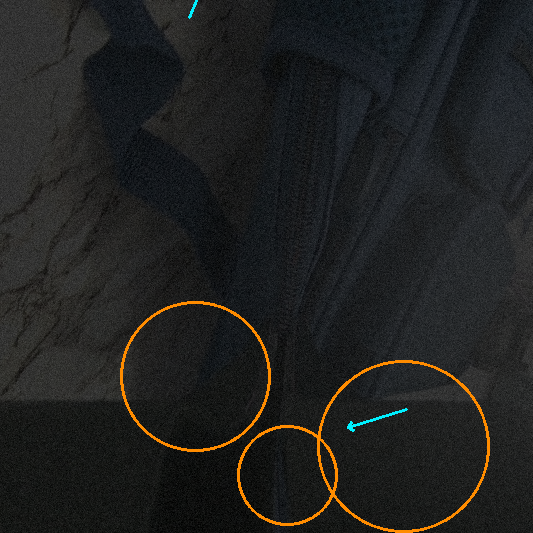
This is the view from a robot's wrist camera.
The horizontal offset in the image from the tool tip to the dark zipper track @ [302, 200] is 0.6 cm right.
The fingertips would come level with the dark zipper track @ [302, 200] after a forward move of 1.0 cm.
